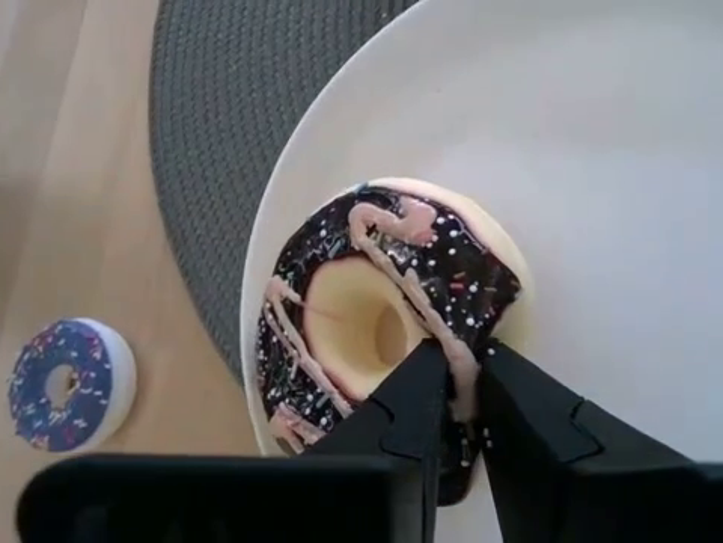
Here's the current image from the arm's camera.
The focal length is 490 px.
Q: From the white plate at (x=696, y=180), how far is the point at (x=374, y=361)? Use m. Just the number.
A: 0.094
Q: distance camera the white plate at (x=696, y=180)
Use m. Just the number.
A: 0.118
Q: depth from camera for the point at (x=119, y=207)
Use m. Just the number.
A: 0.196
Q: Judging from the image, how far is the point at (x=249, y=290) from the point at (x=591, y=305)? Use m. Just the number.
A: 0.092
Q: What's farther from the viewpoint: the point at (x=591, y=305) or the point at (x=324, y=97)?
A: point at (x=324, y=97)
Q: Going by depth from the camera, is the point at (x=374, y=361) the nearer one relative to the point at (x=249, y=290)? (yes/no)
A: Yes.
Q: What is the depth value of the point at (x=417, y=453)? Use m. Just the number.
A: 0.058
